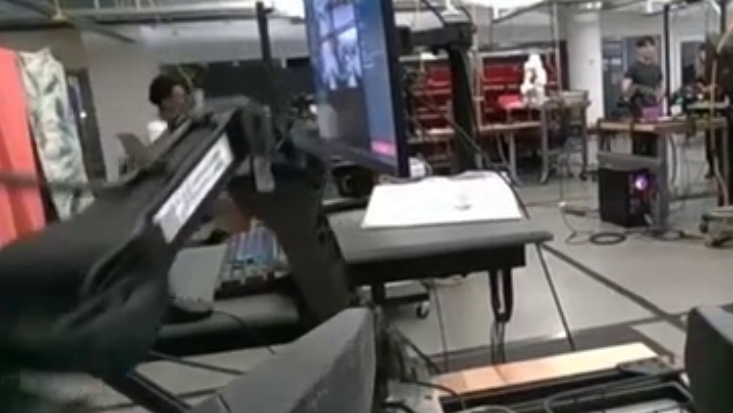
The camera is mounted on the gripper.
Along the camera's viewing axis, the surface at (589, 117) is 5.9 m out.
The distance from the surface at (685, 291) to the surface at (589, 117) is 2.7 m.
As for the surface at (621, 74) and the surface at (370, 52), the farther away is the surface at (621, 74).
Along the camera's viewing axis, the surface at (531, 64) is 5.9 m out.
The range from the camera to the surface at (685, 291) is 3.6 m.
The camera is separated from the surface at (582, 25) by 5.9 m.
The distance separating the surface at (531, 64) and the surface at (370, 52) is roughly 5.2 m.
